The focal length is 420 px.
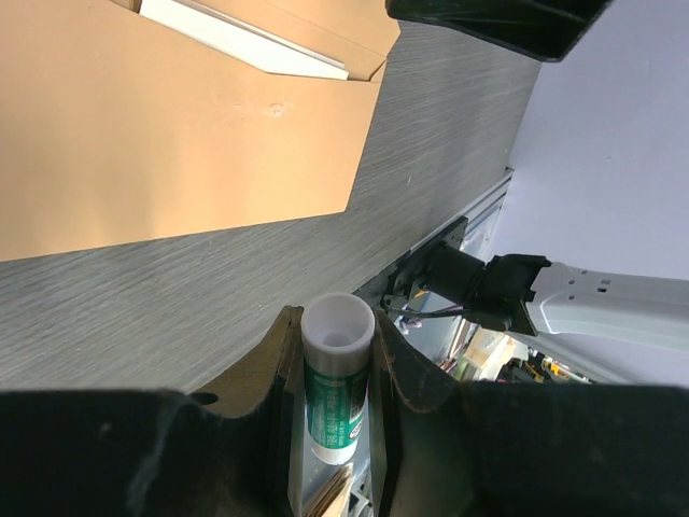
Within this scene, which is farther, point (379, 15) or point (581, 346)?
point (581, 346)

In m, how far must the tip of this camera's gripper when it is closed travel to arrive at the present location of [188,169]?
0.10

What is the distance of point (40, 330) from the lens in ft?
0.56

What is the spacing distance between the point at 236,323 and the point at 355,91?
0.553ft

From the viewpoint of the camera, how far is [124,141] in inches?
6.42

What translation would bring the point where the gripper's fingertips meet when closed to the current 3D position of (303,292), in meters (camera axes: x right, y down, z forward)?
(-0.030, 0.006, 0.179)

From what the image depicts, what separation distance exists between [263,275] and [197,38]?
0.483ft

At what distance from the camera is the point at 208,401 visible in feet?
0.22

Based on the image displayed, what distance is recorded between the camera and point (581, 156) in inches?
26.00

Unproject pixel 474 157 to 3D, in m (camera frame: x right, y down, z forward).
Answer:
(0.162, -0.130, 0.531)

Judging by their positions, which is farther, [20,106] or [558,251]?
[558,251]

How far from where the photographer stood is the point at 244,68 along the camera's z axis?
0.632 feet

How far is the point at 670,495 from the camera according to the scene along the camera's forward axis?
2.9 centimetres

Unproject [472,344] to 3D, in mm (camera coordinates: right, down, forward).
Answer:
(355, 234, 1185)

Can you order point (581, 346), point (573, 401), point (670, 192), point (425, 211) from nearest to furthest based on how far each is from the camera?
point (573, 401) → point (425, 211) → point (670, 192) → point (581, 346)

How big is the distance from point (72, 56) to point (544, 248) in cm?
77.0

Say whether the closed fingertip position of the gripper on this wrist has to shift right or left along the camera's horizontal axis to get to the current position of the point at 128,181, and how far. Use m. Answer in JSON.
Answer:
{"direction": "left", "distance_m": 0.085}

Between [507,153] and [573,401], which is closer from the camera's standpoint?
[573,401]

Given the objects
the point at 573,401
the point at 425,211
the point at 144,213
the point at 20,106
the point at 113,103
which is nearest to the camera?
the point at 573,401

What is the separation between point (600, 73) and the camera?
59.9cm

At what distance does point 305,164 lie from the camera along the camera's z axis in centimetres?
26.0

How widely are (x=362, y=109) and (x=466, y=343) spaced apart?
1.00 metres

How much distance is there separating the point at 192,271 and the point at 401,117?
206 mm

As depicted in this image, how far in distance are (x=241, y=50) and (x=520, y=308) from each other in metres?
0.37

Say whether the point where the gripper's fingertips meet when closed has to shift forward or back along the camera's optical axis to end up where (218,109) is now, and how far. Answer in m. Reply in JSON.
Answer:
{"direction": "forward", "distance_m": 0.042}

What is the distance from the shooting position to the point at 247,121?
0.21 meters

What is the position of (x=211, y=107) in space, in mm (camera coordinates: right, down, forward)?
(-60, -69, 188)
